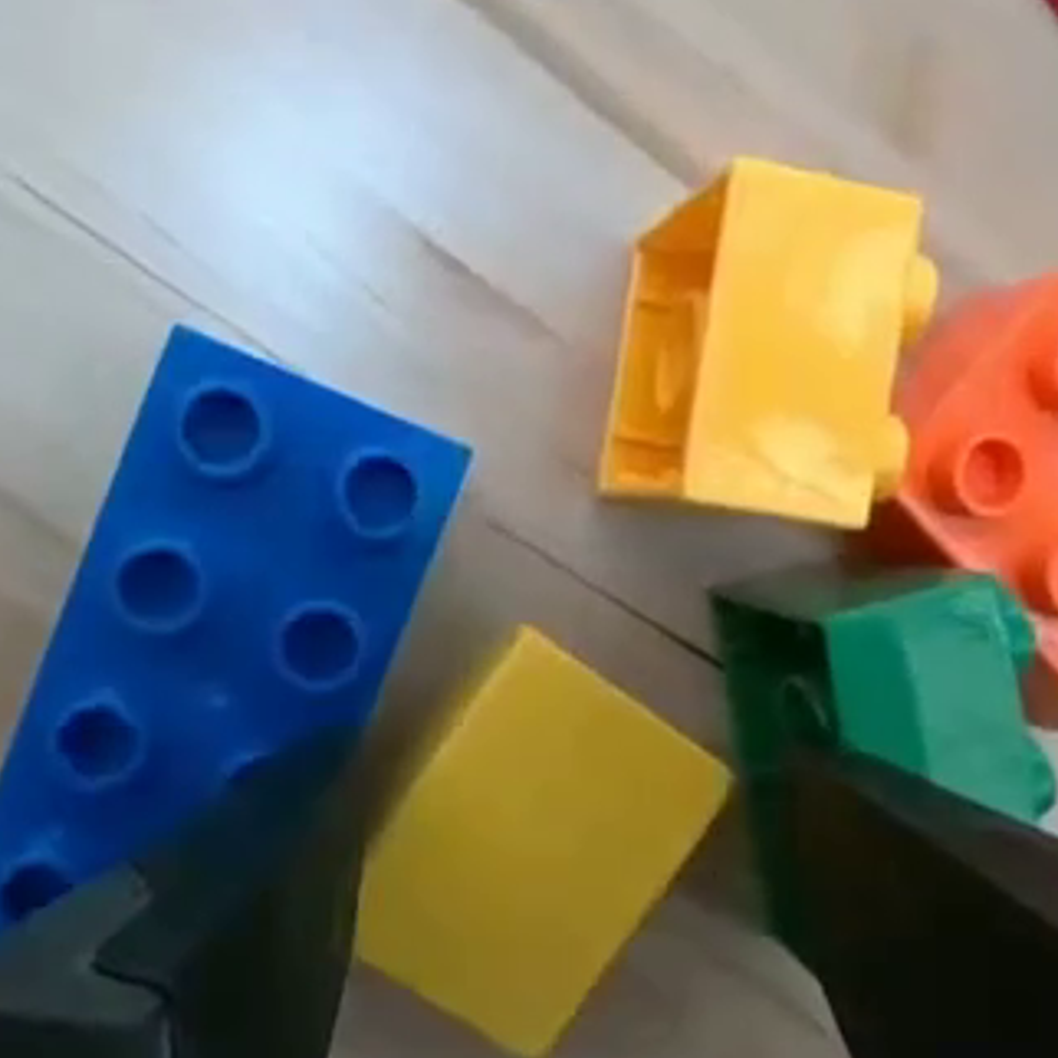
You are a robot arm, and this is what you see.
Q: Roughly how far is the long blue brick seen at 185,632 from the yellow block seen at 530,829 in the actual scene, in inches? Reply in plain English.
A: Looks like 1.6 inches.
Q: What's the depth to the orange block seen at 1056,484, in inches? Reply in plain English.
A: It's about 4.6 inches away.
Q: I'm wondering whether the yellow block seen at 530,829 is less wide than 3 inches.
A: Yes.
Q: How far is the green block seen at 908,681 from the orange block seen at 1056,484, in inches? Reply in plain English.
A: ~1.2 inches
